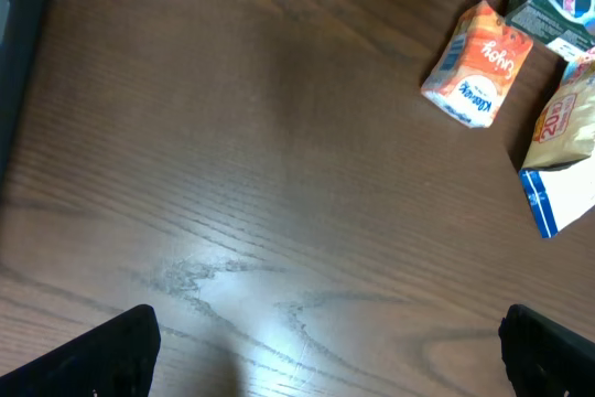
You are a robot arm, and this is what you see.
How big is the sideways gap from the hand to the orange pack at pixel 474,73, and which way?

Right 10.2 cm.

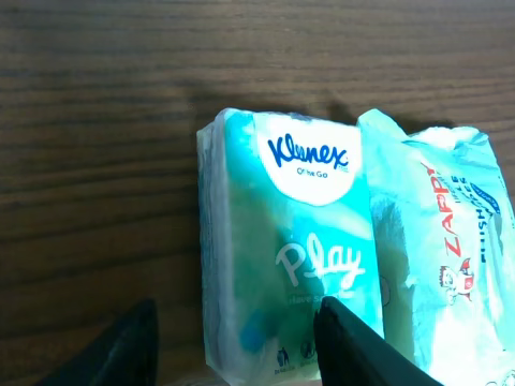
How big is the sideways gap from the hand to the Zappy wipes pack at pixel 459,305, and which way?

Right 7.0 cm.

